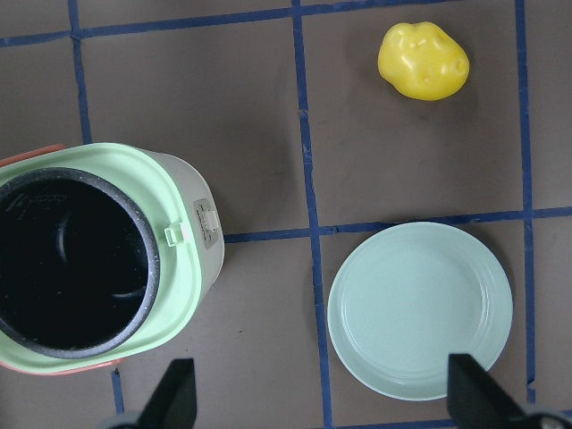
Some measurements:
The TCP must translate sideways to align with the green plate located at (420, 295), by 14 cm to the right.
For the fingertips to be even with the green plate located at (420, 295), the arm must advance 30 cm.
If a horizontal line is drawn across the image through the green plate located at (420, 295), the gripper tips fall below it.
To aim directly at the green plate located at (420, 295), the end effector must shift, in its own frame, down.
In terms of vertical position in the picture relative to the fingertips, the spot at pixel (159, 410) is further down.
